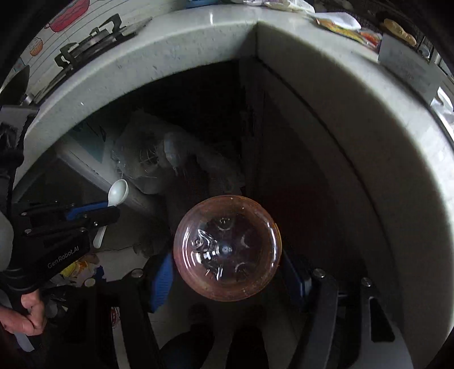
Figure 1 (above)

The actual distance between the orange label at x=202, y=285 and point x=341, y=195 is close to 0.122 m.
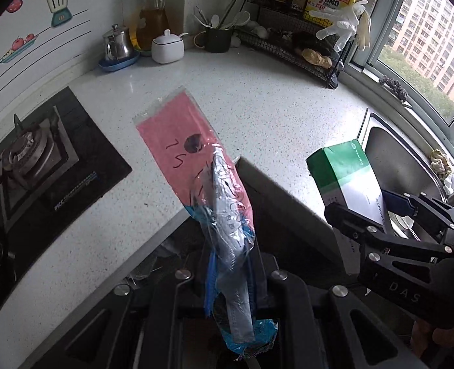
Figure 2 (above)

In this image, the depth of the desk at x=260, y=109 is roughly 0.373 m.
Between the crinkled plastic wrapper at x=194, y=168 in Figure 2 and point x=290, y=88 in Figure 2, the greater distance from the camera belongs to point x=290, y=88 in Figure 2.
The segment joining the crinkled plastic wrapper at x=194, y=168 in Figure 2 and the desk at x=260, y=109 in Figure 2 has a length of 0.311 m.
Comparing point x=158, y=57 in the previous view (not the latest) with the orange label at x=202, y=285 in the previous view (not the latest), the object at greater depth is point x=158, y=57 in the previous view (not the latest).
